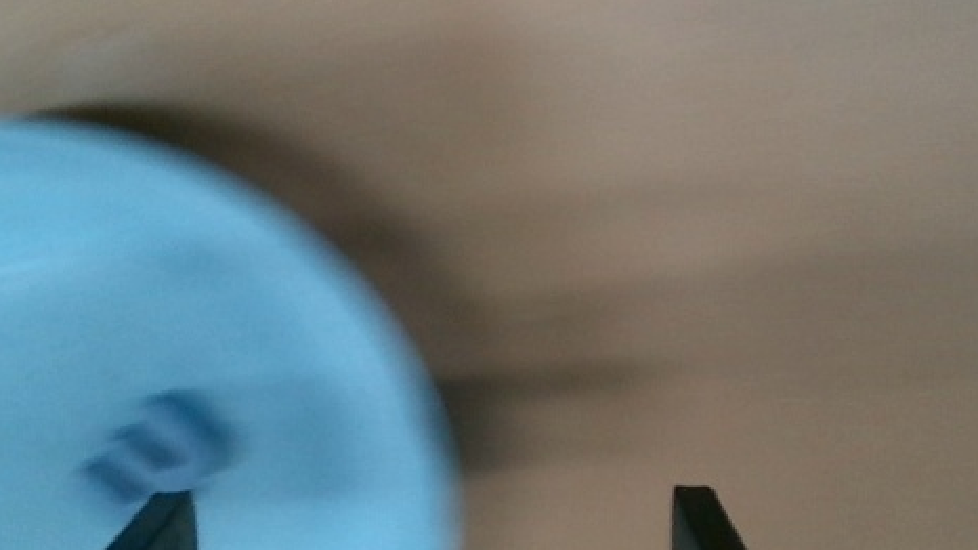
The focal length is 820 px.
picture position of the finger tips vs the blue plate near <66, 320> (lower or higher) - lower
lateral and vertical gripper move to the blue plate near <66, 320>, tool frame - left: 9.8 centimeters, then up: 2.7 centimeters
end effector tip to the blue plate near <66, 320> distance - 11.2 centimeters
